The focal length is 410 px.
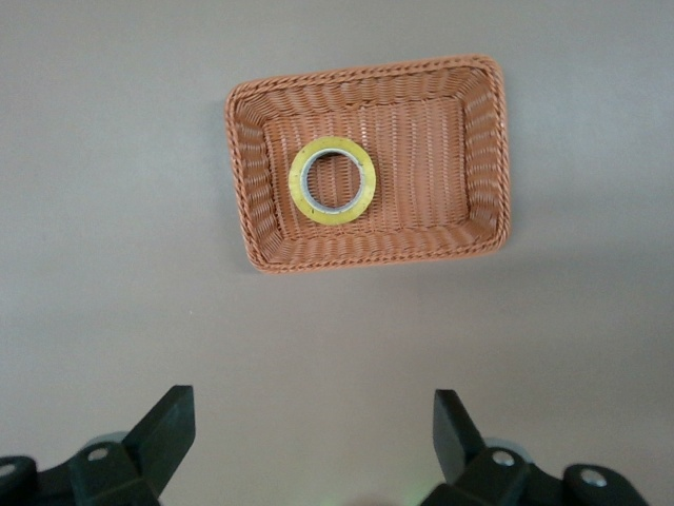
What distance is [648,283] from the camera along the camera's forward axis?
588 millimetres

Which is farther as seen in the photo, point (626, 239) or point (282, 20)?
point (626, 239)

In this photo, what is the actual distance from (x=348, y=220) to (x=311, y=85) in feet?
0.570

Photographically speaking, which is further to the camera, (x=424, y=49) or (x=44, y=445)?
(x=44, y=445)

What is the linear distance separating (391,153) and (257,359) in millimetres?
370

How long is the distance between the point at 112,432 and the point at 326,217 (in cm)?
51.6

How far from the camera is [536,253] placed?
1.924ft

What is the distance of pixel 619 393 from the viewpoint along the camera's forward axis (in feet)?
2.040

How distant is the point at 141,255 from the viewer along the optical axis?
2.007 ft

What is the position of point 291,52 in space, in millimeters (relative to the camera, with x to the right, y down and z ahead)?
(-66, -278, 549)

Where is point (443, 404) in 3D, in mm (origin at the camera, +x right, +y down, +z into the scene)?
(35, 49, 136)

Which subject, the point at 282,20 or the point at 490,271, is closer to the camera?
the point at 282,20

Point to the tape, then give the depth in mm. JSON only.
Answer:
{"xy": [299, 195], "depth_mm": 527}

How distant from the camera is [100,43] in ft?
1.823

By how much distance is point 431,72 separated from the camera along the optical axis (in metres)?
0.500

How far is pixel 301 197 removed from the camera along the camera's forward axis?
528 millimetres

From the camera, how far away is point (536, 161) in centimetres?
56.3

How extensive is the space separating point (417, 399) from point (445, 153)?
373 millimetres
